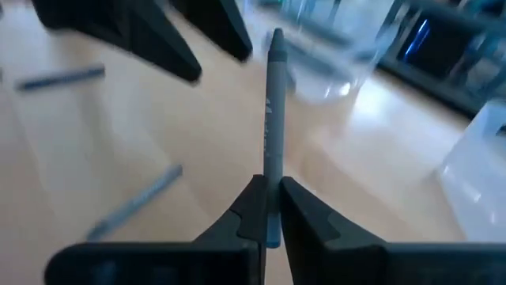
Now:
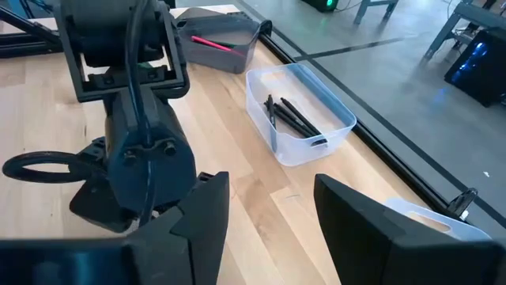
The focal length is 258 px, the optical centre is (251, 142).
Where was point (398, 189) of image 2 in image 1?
[451, 115]
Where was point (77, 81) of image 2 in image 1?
moved
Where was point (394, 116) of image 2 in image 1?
hidden
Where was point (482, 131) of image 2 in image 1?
hidden
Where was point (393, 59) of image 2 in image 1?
hidden
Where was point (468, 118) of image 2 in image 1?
hidden
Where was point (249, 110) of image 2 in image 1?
hidden
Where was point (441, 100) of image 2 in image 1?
hidden
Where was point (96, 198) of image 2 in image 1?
moved
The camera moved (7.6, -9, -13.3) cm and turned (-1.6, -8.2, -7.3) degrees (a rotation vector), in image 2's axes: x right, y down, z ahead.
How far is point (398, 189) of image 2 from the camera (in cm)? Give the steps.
Same point in image 1: (451, 115)
Lens distortion: small
Without the rotation = (451, 115) rotated by (1.6, 8.2, 7.3) degrees = (521, 135)
Disparity in x = 521 - 398 = 123 px
Pixels from centre = 521 - 251 = 270 px
Depth = (focal length × move right - pixels from centre × move ahead) / disparity = (258 × 7.6 - 270 × (-13.3)) / 123 = (1960.8 - (-3591)) / 123 = 5551.8 / 123 = 45.1 cm
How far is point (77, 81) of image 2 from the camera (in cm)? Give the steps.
Same point in image 1: it moved, so can't triangulate
Depth ≈ 18.1 cm
